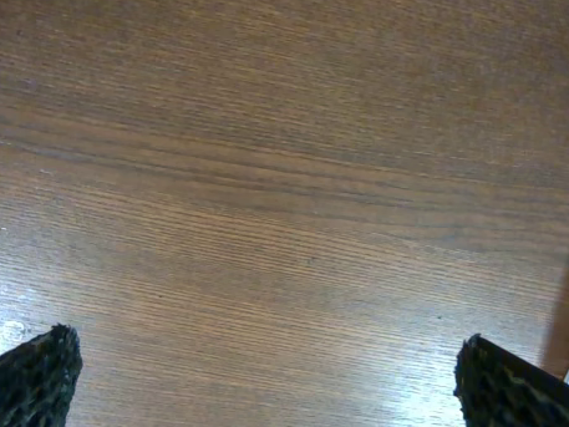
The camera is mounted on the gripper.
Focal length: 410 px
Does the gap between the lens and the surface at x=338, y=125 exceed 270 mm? No.
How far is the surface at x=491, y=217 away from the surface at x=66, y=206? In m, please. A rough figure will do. My estimate is 0.22 m.
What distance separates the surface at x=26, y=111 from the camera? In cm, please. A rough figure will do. Roughly 19 cm from the viewpoint.
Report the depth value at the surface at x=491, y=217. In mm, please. It's about 219 mm away.
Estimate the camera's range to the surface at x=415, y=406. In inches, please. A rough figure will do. 9 in, roughly.
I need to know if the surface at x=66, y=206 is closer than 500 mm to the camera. Yes.
